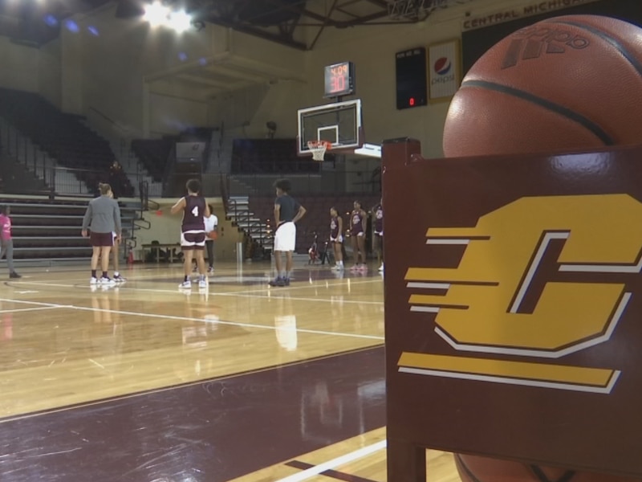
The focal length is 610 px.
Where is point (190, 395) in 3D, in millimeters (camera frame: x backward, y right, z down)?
(-2335, -505, 597)

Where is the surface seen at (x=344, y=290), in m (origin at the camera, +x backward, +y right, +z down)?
(-7.38, 0.28, 0.60)

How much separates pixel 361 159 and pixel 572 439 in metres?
20.7

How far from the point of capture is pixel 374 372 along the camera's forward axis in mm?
2771

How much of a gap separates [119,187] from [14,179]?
121 inches

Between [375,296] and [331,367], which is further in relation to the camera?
[375,296]

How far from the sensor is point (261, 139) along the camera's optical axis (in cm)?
2283

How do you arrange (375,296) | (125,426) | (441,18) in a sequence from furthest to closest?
(441,18) → (375,296) → (125,426)

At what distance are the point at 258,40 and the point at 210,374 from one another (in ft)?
64.8

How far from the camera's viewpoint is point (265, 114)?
23.6 metres

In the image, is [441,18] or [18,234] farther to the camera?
[441,18]

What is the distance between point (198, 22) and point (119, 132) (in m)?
5.58

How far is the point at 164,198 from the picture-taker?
64.7 feet

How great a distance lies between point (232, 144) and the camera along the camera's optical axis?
22.7 m

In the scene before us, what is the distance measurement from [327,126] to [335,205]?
20.8 ft

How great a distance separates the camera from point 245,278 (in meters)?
10.2

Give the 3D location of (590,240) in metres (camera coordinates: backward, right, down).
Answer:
(-0.80, 0.35, 0.00)

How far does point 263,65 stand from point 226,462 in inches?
814

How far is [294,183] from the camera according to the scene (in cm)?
2104

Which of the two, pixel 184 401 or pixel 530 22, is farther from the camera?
pixel 530 22

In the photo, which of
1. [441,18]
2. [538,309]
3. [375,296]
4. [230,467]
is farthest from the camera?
[441,18]

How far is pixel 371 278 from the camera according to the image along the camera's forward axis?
982cm

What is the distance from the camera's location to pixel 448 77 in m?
19.2
